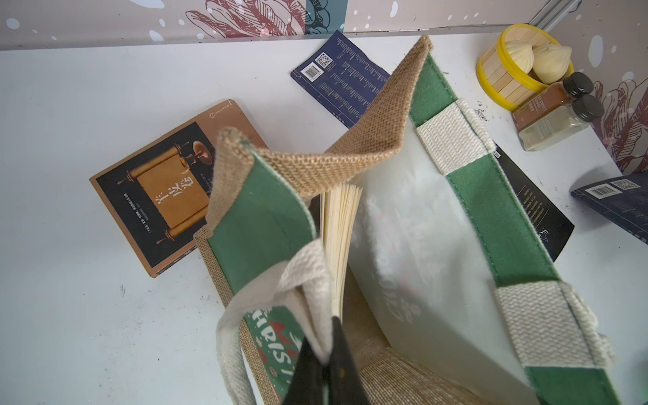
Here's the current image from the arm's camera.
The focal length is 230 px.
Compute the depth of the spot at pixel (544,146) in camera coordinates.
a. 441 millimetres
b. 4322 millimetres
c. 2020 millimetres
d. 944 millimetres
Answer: a. 441 millimetres
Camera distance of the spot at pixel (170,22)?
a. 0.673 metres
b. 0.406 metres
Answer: b. 0.406 metres
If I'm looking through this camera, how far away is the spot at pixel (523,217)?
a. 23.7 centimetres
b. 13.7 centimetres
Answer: b. 13.7 centimetres
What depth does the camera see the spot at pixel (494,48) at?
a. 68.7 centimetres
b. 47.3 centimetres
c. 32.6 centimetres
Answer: b. 47.3 centimetres
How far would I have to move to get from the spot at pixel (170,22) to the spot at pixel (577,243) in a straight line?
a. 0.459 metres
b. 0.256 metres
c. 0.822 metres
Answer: c. 0.822 metres
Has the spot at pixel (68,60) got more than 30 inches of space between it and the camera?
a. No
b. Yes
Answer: a. No
